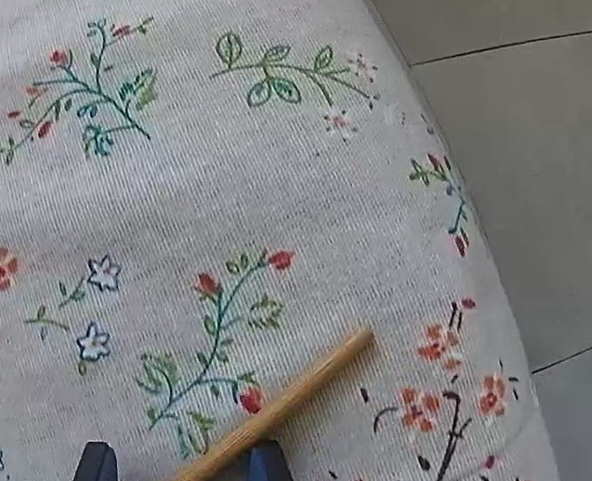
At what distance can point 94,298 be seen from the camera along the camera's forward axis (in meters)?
0.131

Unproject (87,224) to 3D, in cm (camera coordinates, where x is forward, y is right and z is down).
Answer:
(13.4, -5.4, -0.5)

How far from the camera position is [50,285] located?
132 mm

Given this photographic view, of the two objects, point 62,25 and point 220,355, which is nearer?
point 220,355

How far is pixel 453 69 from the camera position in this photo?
1.650 ft

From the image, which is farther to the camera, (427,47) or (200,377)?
(427,47)

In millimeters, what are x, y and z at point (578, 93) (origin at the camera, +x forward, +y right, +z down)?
(498, 300, -160)

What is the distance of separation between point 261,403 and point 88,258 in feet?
0.190

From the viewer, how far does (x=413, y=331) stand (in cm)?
12.6

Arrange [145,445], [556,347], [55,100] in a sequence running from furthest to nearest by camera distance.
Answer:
[556,347] > [55,100] > [145,445]

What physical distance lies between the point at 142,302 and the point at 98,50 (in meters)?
0.077

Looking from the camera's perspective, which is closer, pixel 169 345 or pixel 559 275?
pixel 169 345

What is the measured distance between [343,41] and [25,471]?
14.7 cm

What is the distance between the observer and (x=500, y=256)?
461mm

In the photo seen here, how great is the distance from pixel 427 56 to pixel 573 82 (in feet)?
0.537

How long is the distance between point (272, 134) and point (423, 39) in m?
0.437

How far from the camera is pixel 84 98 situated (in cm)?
14.3

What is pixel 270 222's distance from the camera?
133mm

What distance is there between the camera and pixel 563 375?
1.423 ft

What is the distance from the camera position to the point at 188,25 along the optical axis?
0.480 ft

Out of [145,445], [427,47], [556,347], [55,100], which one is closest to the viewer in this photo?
[145,445]

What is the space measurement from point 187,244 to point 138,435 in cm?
4.9

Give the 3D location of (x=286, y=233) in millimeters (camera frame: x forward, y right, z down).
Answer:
(132, -2, -2)
